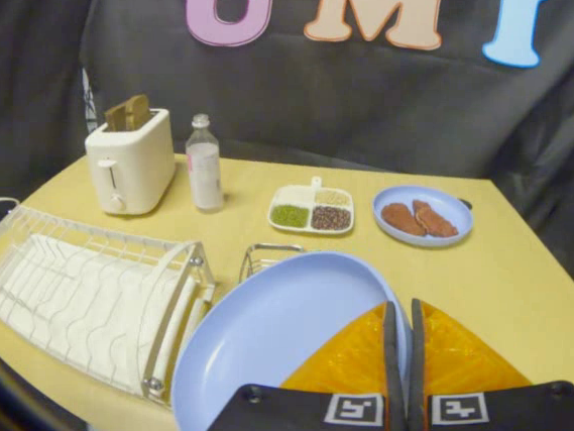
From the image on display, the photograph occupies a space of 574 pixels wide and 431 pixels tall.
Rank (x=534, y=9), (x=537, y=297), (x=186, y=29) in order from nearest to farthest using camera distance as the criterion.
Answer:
(x=537, y=297) → (x=534, y=9) → (x=186, y=29)

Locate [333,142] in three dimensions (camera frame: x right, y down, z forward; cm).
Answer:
(12.5, -23.2, 90.1)

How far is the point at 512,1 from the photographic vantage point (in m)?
0.529

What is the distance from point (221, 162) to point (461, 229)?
0.606 m

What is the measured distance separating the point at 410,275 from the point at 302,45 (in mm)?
686

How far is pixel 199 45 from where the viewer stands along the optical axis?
81.4 centimetres

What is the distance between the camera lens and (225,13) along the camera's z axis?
748 millimetres

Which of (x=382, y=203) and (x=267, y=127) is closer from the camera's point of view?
(x=382, y=203)

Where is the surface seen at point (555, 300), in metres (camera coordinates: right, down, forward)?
(0.411, 0.180, 0.391)

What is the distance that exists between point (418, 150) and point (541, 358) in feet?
2.250

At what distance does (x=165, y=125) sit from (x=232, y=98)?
27.3 cm

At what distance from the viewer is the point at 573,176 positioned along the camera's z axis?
0.742 metres

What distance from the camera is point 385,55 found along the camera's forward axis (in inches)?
28.44

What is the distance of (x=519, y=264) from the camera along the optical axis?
0.482 meters

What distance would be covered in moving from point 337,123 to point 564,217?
32.53 inches

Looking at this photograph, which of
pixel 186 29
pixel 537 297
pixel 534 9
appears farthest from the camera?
pixel 186 29

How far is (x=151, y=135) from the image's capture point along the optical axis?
2.021 ft

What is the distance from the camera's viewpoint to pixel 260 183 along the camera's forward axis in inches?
29.65

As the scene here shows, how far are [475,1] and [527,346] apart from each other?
898mm

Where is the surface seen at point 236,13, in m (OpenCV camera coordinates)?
(-0.193, -0.599, 0.742)

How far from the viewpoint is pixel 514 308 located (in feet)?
1.317

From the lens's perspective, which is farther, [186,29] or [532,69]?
[186,29]
